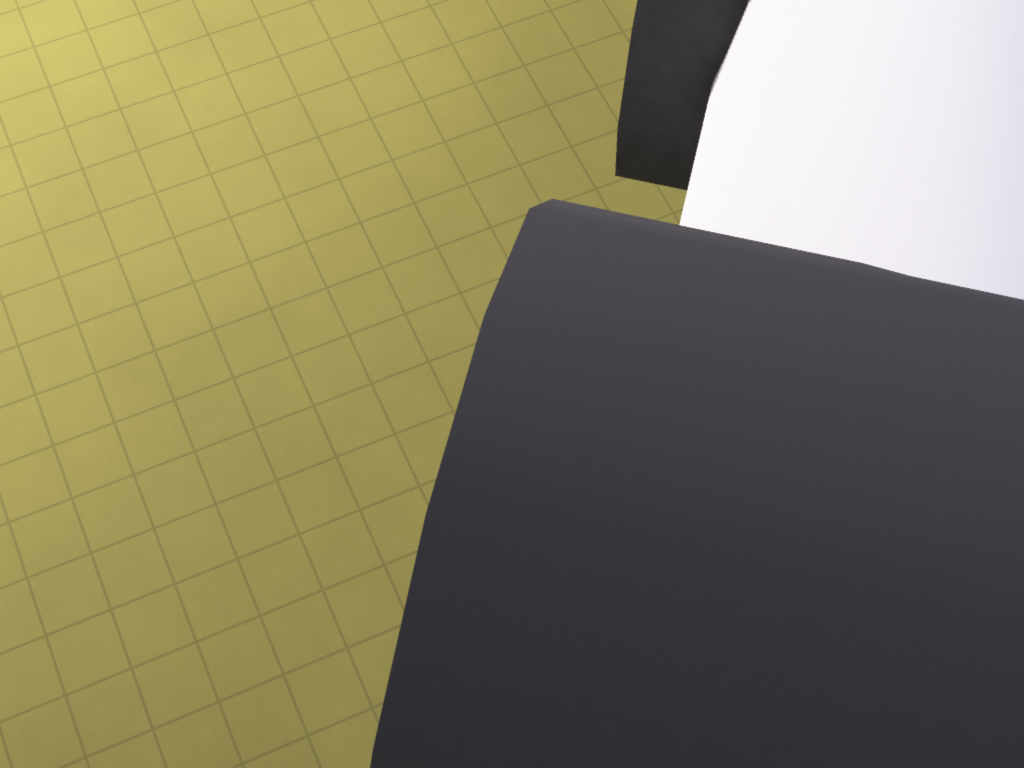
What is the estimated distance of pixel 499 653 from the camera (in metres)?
0.161

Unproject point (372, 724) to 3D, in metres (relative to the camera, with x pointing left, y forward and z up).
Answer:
(0.040, 0.451, -0.097)

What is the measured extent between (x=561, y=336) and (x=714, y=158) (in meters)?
0.100

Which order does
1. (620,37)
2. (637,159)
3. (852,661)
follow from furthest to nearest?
(620,37) > (637,159) > (852,661)

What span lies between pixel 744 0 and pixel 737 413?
0.507 feet

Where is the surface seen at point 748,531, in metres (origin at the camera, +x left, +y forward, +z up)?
(-0.024, 0.162, -0.015)

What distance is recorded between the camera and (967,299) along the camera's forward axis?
0.188 metres

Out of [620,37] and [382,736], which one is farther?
[620,37]

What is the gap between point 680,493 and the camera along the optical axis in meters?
0.164

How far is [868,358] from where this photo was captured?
0.575ft

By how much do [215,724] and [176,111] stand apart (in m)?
0.221

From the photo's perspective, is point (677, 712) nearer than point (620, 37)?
Yes

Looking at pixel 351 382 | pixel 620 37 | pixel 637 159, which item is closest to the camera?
pixel 637 159

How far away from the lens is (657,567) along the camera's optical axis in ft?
0.524

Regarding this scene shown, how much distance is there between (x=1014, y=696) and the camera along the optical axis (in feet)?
0.511

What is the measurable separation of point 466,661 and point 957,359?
64 millimetres

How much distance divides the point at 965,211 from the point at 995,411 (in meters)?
0.055

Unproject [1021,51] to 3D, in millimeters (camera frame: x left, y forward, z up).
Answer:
(-80, 248, 52)

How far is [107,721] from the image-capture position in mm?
450

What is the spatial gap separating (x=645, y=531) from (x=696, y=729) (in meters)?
0.020

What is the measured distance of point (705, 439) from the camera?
0.167 meters

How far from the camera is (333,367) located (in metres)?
0.507
